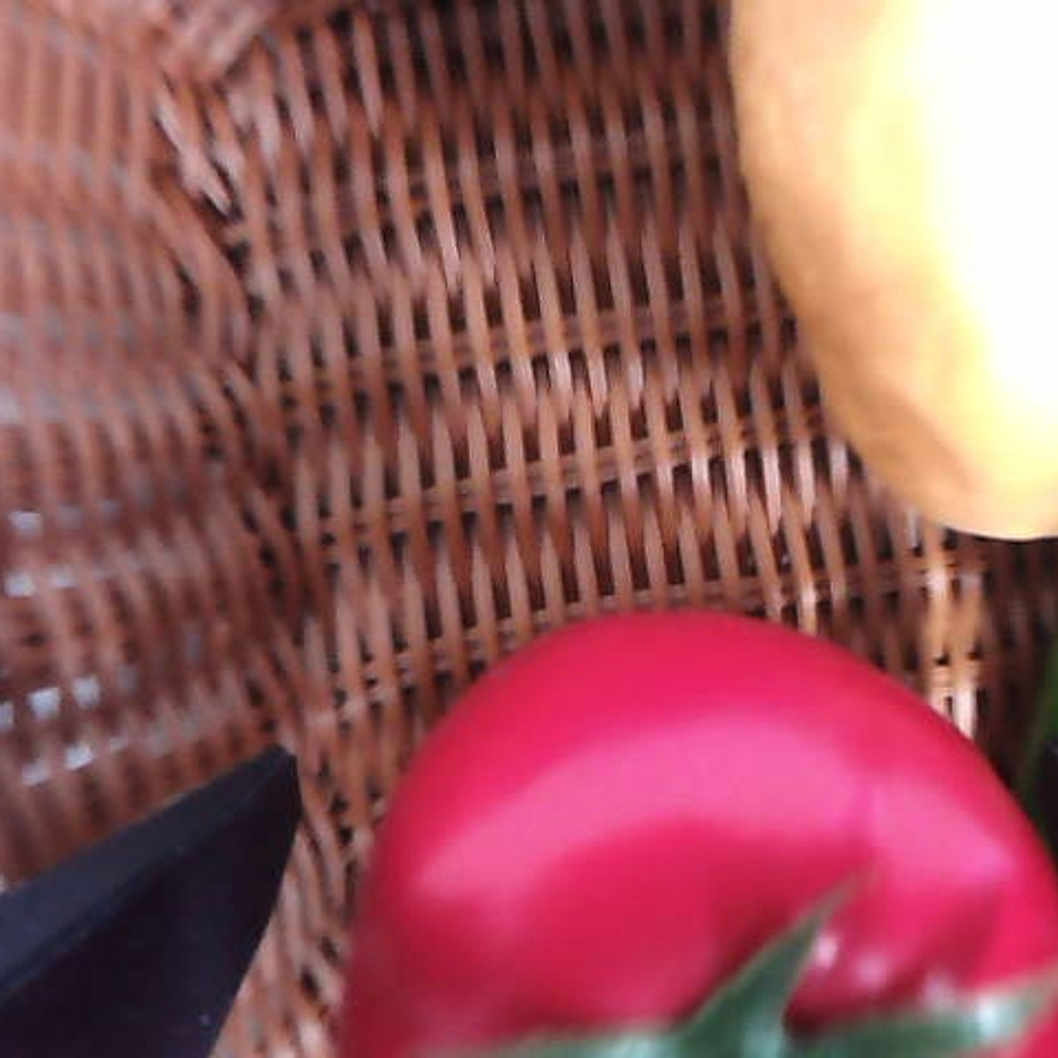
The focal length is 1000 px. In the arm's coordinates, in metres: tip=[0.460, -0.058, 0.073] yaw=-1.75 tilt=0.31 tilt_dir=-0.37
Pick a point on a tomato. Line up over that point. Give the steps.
Tomato: at (713, 849)
Spot straight below the gripper: (681, 770)
Gap right in the image ≈ 0.000 m
Gap up in the image ≈ 0.004 m
Image right, in the arm's axes = (cos(yaw), sin(yaw)) = (cos(-1.75), sin(-1.75)) = (-0.178, -0.984)
Image up, in the arm's axes = (-sin(yaw), cos(yaw)) = (0.984, -0.178)
Move = gap right × image right + gap up × image up = 0.000 × (-0.178, -0.984) + 0.004 × (0.984, -0.178) = (0.004, -0.001) m
Goal = tip + move = (0.460, -0.058) + (0.004, -0.001) = (0.464, -0.059) m
Length of the move = √(0.004² + (-0.001)²) = 0.004 m
Already lined up (within 0.02 m)? 0.004 < 0.02, so yes
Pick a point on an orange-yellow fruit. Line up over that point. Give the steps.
Orange-yellow fruit: at (1045, 245)
Spot straight below the gripper: (681, 770)
Gap right in the image ≈ 0.033 m
Gap up in the image ≈ 0.058 m
Image right, in the arm's axes = (cos(yaw), sin(yaw)) = (cos(-1.75), sin(-1.75)) = (-0.178, -0.984)
Image up, in the arm's axes = (-sin(yaw), cos(yaw)) = (0.984, -0.178)
Move = gap right × image right + gap up × image up = 0.033 × (-0.178, -0.984) + 0.058 × (0.984, -0.178) = (0.051, -0.043) m
Goal = tip + move = (0.460, -0.058) + (0.051, -0.043) = (0.511, -0.101) m
Length of the move = √(0.051² + (-0.043)²) = 0.067 m
Already lined up (within 0.02 m)? 0.067 ≥ 0.02, so no
